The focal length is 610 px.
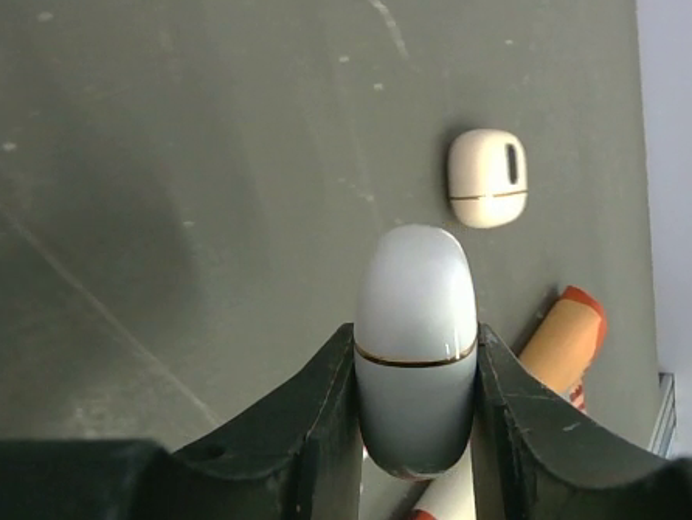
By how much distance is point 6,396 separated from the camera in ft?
0.435

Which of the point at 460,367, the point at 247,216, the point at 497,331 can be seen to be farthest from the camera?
the point at 497,331

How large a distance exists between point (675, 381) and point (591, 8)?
0.535 m

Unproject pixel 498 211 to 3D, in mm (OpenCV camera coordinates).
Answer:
(69, -22, 269)

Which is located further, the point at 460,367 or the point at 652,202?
the point at 652,202

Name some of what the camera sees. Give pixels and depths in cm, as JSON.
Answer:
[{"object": "white charging case", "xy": [413, 294], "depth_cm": 10.5}]

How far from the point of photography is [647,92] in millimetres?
618

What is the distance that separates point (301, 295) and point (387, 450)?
0.312ft

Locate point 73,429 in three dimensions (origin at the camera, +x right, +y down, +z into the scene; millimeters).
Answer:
(-61, 38, 144)

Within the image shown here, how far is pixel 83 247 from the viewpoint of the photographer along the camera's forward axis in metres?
0.144

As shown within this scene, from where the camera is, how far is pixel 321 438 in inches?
3.20

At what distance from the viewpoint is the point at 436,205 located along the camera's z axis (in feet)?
0.873

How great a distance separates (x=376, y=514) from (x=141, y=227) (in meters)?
0.147

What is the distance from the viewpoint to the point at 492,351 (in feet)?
0.386

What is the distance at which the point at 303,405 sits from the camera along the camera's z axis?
95 millimetres

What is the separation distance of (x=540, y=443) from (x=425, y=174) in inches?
7.59

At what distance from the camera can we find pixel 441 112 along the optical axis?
0.877 feet

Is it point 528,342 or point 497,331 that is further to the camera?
point 528,342
